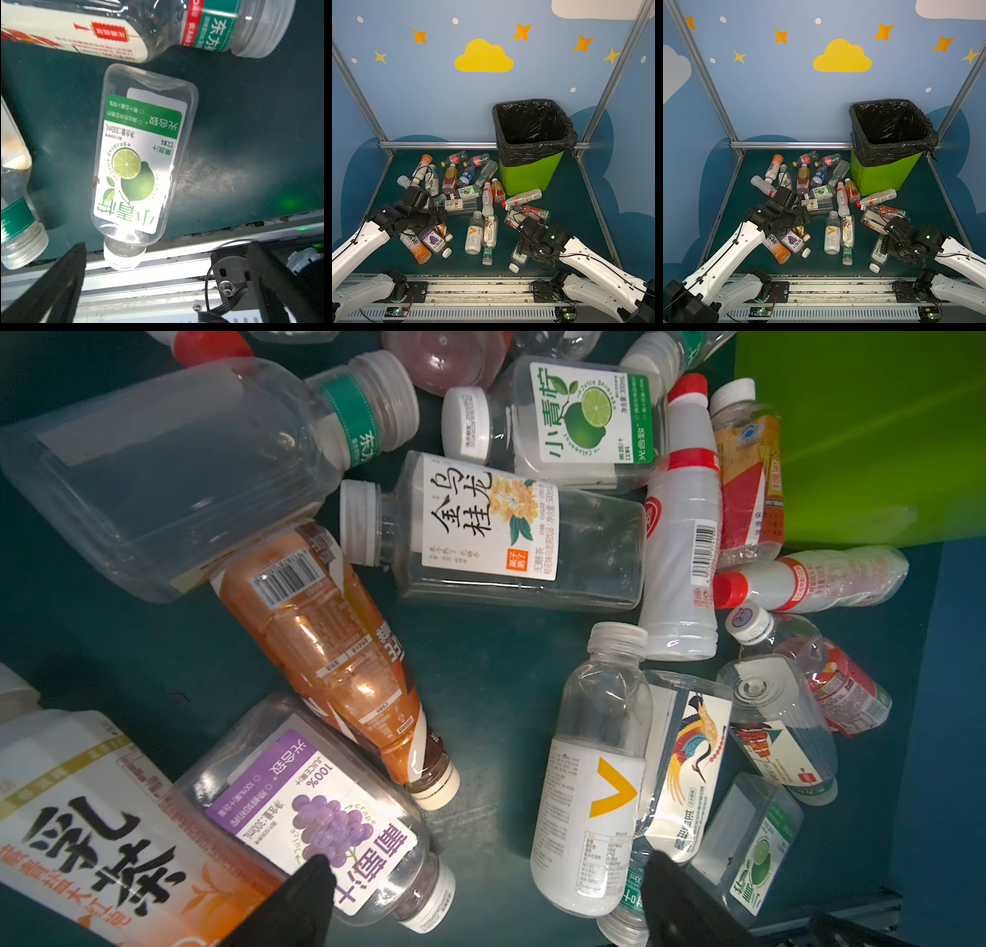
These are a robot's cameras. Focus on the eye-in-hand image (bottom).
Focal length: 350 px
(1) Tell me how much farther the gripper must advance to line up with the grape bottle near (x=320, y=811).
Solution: Roughly 2.7in
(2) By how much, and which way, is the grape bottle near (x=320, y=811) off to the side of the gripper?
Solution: 3.4in left
